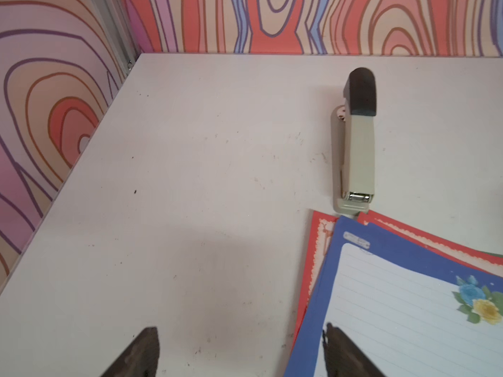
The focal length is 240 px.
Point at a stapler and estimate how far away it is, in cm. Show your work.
Pixel: (355, 113)
Edge pixels: (353, 216), (357, 68)
Apparent size = √((357 − 353)² + (216 − 68)²) = 148 px
True size ≈ 15.5 cm
Distance from the camera = focal length × true size ÷ apparent size = 240 × 15.5 ÷ 148 = 25.1 cm
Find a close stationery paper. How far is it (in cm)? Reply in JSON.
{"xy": [460, 331], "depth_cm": 18.5}
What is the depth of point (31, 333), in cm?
20.5
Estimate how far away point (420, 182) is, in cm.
25.9
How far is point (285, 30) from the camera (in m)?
0.404
